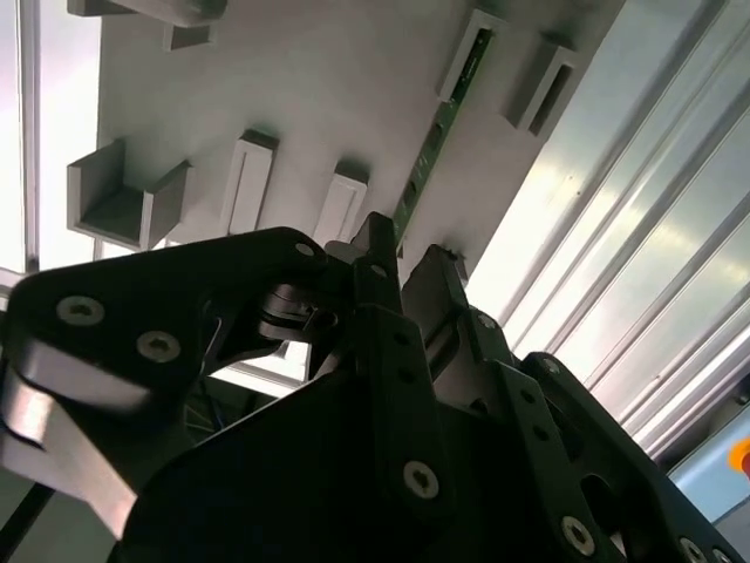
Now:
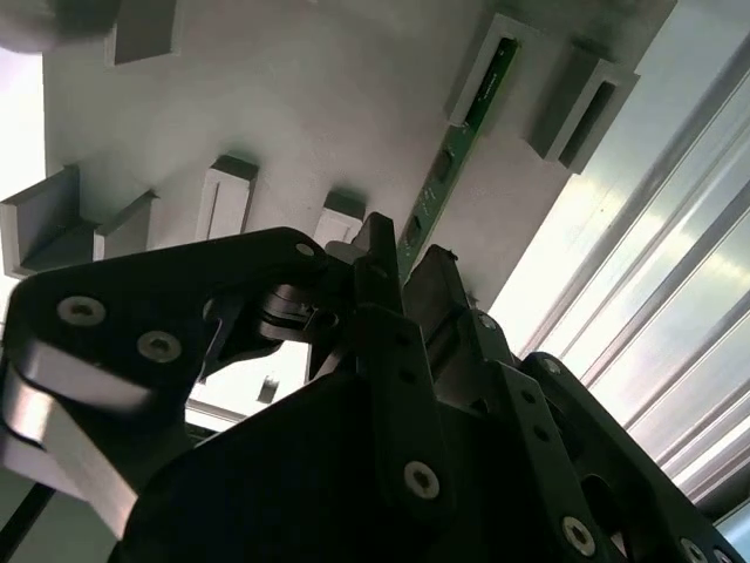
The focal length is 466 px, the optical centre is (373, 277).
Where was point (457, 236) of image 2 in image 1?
[448, 196]
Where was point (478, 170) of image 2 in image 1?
[464, 142]
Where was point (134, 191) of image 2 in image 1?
[172, 161]
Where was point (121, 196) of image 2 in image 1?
[160, 165]
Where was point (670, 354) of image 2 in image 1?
[635, 309]
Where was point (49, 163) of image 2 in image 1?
[101, 137]
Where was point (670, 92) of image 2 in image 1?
[623, 76]
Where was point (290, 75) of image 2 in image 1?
[306, 61]
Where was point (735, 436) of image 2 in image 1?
[695, 386]
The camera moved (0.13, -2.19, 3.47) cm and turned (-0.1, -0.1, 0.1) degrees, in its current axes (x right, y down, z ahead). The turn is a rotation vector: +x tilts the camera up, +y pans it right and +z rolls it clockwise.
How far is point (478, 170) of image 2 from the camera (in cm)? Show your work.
In image 1: (464, 142)
Lens distortion: small
Corrected for the turn = (464, 142) rotated by (0.1, 0.1, -0.1) degrees = (465, 141)
Disparity in y = 141 - 170 = -29 px
Pixels from centre = 141 - 277 = -136 px
Depth = (focal length * move down - pixels from centre * move ahead) / disparity = (466 * (-2.19) - (-136) * 3.47) / (-29) = (-1020.54 - (-471.92)) / (-29) = -548.62 / (-29) = 18.9 cm
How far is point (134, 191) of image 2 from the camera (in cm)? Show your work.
In image 1: (172, 161)
Lens distortion: small
Corrected for the turn = (172, 161) rotated by (0.1, 0.1, -0.1) degrees = (173, 161)
Disparity in x = 173 - 134 = 39 px
Pixels from centre = 173 - 373 = -200 px
Depth = (focal length * move right - pixels from centre * move ahead) / disparity = (466 * 0.13 - (-200) * 3.47) / 39 = (60.58 - (-694)) / 39 = 754.58 / 39 = 19.3 cm
